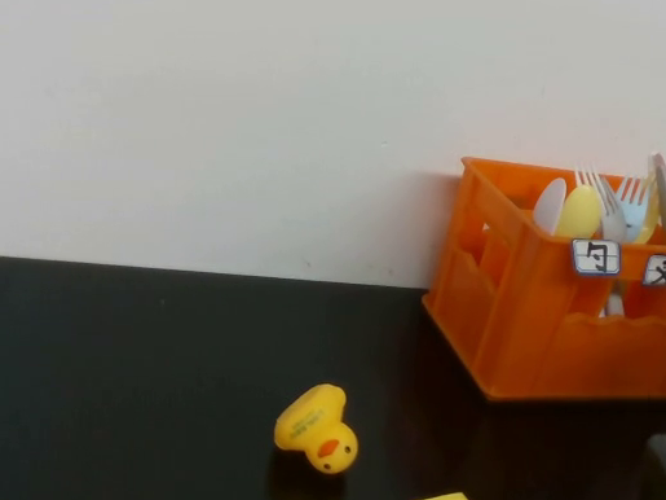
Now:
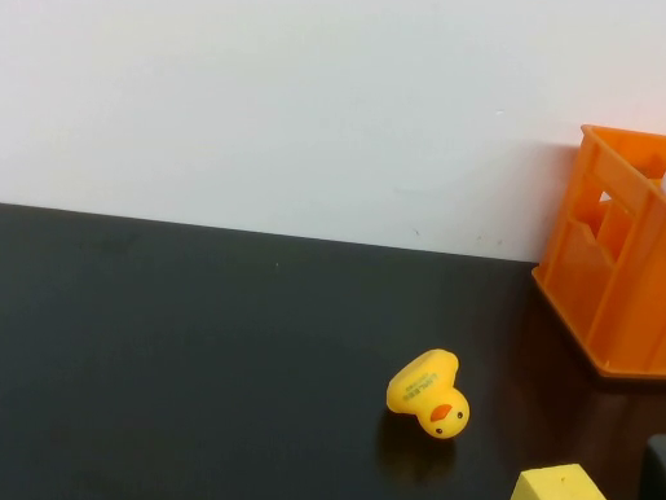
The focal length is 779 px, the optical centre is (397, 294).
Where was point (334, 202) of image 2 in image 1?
[221, 236]
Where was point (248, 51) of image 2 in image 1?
[125, 87]
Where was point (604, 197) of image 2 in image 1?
[485, 227]
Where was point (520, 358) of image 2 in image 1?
[410, 386]
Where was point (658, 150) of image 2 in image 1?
[535, 181]
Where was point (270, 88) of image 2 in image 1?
[150, 124]
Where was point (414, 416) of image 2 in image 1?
[302, 453]
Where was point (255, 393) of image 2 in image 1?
[137, 438]
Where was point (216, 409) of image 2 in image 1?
[95, 459]
